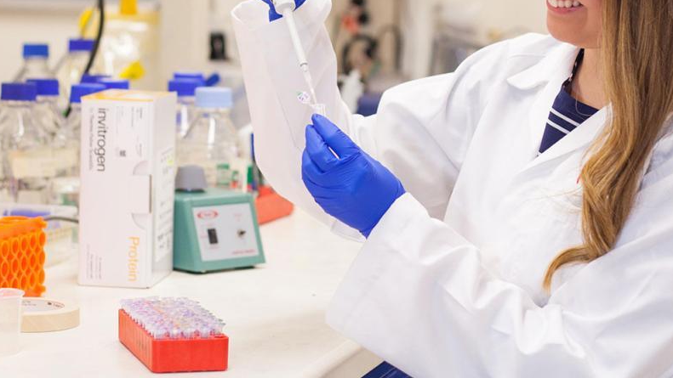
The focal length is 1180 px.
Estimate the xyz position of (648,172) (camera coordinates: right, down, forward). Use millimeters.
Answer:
(365, -20, 1383)

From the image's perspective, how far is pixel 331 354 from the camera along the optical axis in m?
1.49

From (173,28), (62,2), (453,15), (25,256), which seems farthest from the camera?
(62,2)

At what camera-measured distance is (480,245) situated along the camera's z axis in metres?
1.57

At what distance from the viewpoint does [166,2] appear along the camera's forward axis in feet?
9.85

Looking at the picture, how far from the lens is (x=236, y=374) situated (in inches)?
54.4

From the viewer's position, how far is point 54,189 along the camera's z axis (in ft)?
6.94

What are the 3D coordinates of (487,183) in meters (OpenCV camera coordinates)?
(0.21, -0.01, 1.61)

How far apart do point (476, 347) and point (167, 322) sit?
37cm

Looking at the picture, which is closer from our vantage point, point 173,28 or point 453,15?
point 173,28

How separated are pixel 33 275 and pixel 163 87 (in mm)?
1353

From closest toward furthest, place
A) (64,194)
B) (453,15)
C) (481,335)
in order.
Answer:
(481,335)
(64,194)
(453,15)

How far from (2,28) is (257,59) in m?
3.44

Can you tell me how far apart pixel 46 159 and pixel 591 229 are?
1.09m

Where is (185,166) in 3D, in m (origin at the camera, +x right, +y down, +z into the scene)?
(-0.24, -0.04, 1.89)

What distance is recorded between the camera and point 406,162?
5.97 feet

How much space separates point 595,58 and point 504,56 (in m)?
0.19

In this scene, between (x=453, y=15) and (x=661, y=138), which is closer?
(x=661, y=138)

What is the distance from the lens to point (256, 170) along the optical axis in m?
2.33

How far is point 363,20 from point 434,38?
260 mm

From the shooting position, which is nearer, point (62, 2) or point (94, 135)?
point (94, 135)

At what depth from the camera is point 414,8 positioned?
12.0 feet

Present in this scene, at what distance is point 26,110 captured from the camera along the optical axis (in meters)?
2.14
